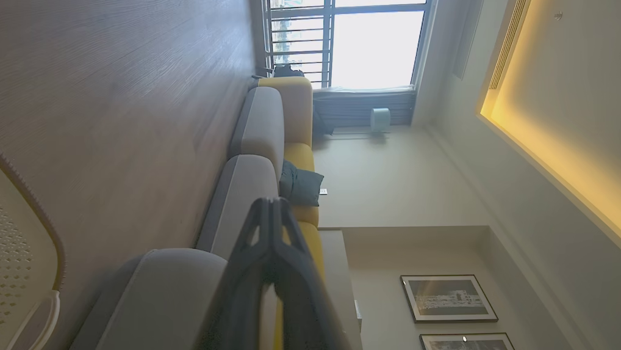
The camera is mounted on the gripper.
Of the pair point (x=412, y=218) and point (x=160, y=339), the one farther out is point (x=412, y=218).
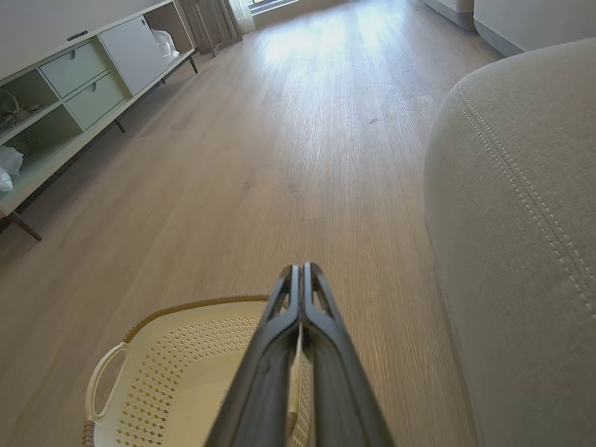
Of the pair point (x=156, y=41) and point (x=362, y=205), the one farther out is point (x=156, y=41).
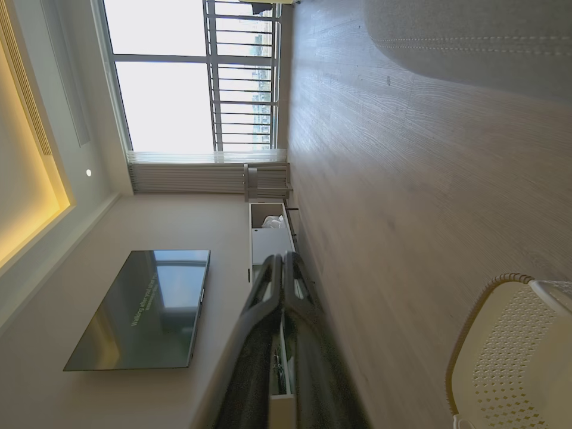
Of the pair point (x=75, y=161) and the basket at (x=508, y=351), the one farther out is point (x=75, y=161).
